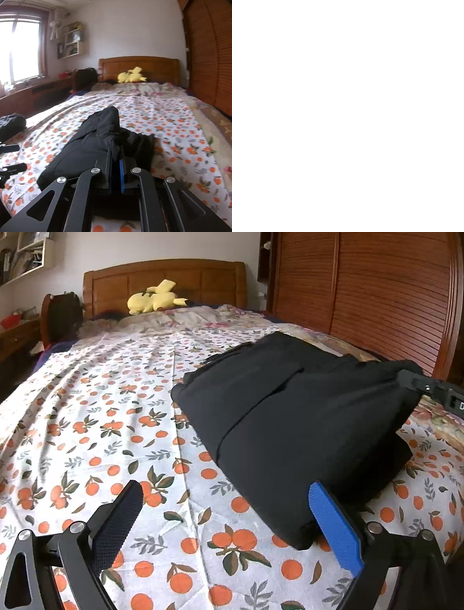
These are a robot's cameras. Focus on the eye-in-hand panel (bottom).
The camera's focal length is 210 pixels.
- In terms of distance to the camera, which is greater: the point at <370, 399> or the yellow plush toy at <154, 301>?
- The more distant is the yellow plush toy at <154, 301>.
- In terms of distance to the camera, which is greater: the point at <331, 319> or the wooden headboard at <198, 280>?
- The more distant is the wooden headboard at <198, 280>.
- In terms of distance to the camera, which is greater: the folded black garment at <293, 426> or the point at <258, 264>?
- The more distant is the point at <258, 264>.
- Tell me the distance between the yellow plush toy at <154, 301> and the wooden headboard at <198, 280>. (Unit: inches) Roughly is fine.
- Somewhere around 19 inches.
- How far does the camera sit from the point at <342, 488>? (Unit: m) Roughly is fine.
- About 0.15 meters from the camera.
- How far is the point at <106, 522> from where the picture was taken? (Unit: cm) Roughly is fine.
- About 7 centimeters from the camera.
